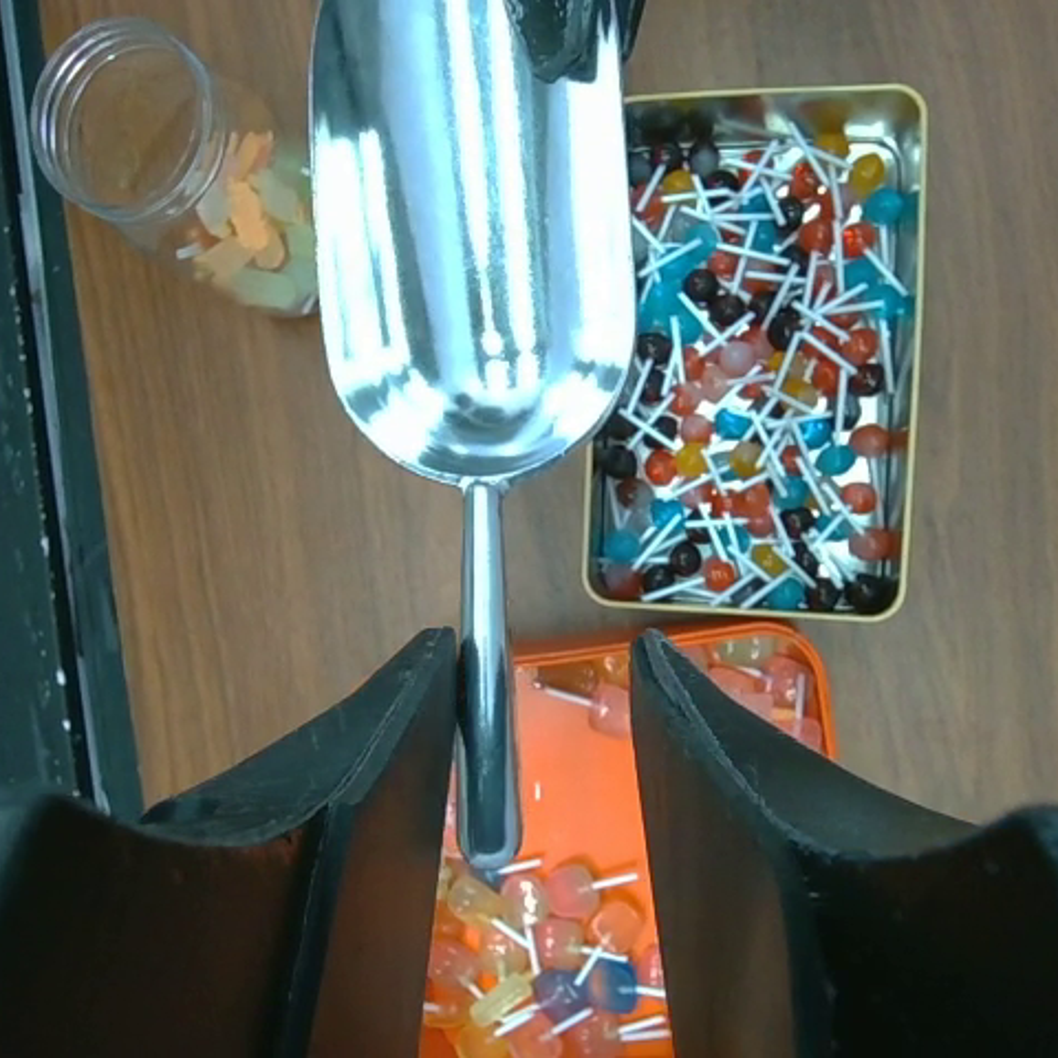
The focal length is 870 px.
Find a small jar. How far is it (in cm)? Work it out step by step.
Location: (157, 144)
Edge pixels: (139, 246), (245, 88)
Apparent size = √((245 - 139)² + (246 - 88)²) = 190 px
Actual size ≈ 6.5 cm
Distance from the camera = focal length × actual size / apparent size = 870 × 6.5 / 190 = 29.8 cm
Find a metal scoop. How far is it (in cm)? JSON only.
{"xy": [474, 258], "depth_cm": 14.2}
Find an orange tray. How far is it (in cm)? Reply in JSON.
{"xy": [578, 770], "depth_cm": 37.0}
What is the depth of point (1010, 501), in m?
0.339
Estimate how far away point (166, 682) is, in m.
0.415
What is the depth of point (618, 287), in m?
0.142
